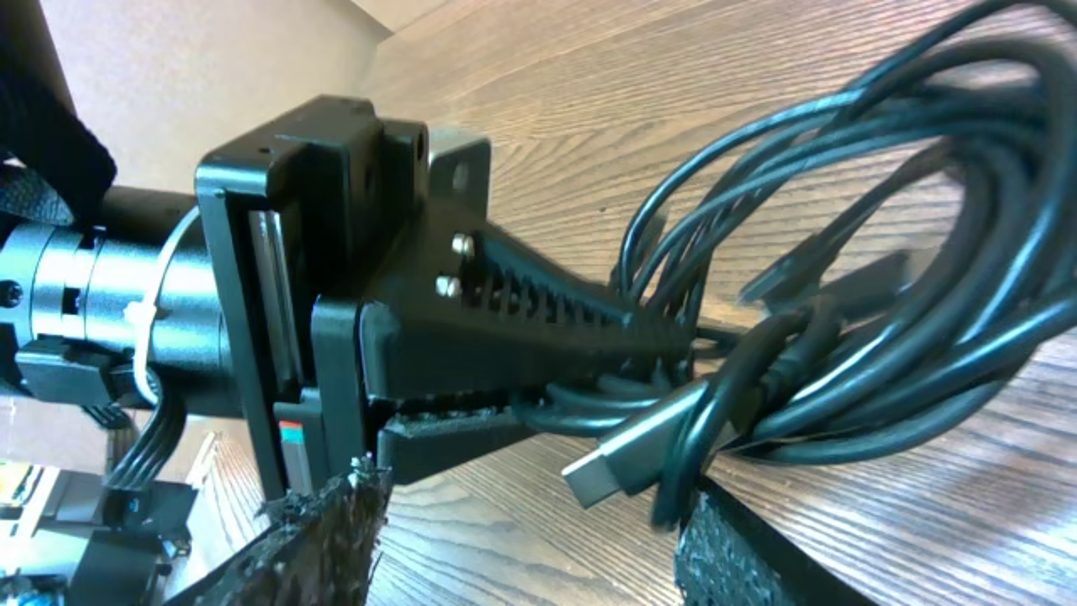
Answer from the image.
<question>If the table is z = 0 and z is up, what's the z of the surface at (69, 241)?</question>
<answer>259 millimeters.</answer>
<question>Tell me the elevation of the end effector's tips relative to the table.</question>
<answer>188 millimeters.</answer>
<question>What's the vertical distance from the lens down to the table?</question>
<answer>261 millimeters.</answer>
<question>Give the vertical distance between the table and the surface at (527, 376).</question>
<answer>177 millimeters.</answer>
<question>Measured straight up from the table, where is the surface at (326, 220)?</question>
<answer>223 millimeters.</answer>
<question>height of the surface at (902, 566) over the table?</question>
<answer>0 millimeters.</answer>
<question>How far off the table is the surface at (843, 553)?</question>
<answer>0 millimeters.</answer>
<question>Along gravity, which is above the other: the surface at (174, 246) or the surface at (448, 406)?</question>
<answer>The surface at (174, 246).</answer>
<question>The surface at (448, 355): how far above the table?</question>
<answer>197 millimeters.</answer>
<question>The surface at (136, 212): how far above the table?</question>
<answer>251 millimeters.</answer>
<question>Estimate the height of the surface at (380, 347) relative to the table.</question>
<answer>210 millimeters.</answer>
